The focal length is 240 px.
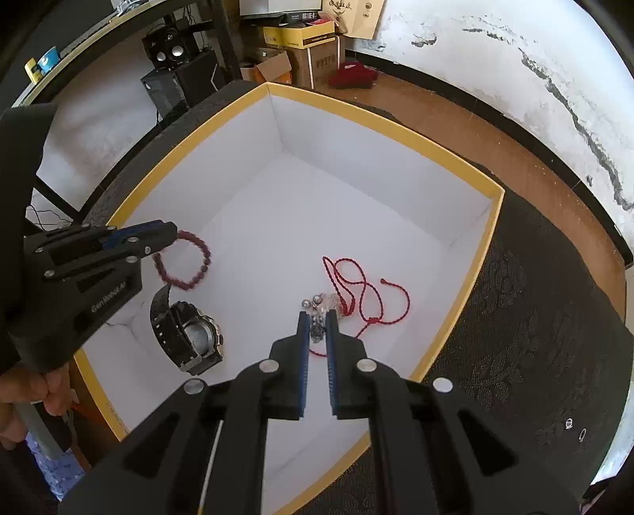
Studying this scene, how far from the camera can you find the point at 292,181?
27.1cm

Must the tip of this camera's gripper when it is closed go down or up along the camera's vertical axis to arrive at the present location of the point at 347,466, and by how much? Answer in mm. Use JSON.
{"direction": "down", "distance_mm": 66}

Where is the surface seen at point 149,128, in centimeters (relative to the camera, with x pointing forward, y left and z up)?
(89.5, 88.4, 68.1)

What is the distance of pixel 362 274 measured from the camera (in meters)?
0.228

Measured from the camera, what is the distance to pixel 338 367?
0.081 meters

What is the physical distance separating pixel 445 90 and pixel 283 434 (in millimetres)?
1575

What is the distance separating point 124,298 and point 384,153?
0.708 feet

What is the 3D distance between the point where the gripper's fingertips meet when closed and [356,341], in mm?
36

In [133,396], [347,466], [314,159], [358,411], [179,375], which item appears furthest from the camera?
[314,159]

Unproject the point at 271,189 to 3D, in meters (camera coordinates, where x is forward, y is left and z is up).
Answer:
(0.268, 0.055, 0.080)

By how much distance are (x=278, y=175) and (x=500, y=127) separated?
140.4 centimetres

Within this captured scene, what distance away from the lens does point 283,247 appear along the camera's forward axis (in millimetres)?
241

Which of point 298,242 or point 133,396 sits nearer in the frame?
point 133,396

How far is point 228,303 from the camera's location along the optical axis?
223 mm

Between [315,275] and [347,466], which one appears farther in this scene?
[315,275]

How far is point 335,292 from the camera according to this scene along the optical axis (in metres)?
0.221

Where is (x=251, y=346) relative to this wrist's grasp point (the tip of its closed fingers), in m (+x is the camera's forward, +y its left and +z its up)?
(0.079, 0.063, -0.043)

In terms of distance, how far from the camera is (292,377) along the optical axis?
77 millimetres

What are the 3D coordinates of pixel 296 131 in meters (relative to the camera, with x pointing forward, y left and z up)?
(0.241, 0.025, 0.141)

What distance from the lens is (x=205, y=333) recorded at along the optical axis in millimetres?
190

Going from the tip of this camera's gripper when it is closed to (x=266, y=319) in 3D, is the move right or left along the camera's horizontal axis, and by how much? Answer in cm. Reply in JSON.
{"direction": "left", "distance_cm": 5.0}

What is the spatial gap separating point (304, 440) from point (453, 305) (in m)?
0.171

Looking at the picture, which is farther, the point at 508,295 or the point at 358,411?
the point at 508,295

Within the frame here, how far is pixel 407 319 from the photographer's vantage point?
0.210 metres

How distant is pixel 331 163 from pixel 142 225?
198 millimetres

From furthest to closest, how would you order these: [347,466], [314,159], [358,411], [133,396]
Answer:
[314,159] > [133,396] > [347,466] > [358,411]

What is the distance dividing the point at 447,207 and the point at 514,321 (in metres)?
0.154
